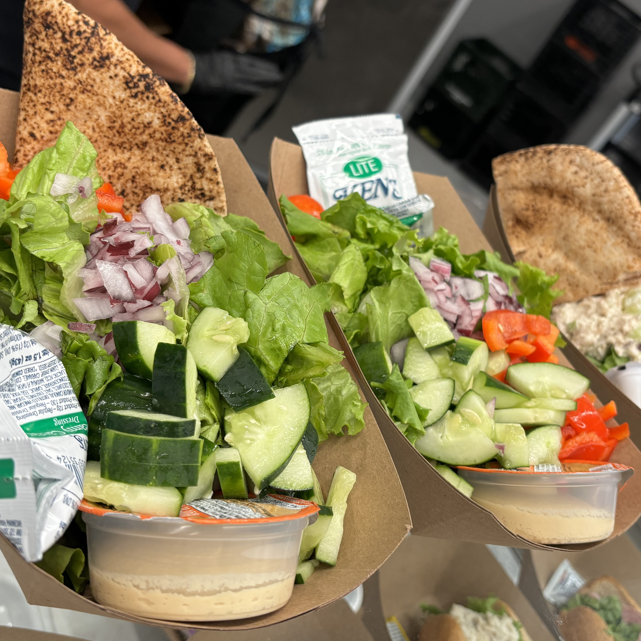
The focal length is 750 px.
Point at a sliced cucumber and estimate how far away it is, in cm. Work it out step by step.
Location: (270, 432)
Opposite edges: (246, 472), (300, 383)
Apparent size = sqrt((300 - 246)^2 + (472 - 383)^2) = 104 px
Real size: about 3.6 cm
Depth = focal length * real size / apparent size = 750 * 3.6 / 104 = 26.0 cm
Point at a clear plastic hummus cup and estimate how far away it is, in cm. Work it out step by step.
Location: (197, 558)
Opposite edges: (88, 567), (298, 548)
Apparent size = sqrt((298 - 88)^2 + (567 - 548)^2) = 211 px
Real size: about 6.1 cm
Depth = focal length * real size / apparent size = 750 * 6.1 / 211 = 21.7 cm
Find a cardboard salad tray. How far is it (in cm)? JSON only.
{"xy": [348, 451], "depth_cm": 28.6}
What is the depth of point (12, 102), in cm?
33.3
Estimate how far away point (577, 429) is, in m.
0.342
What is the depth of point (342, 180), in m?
0.423
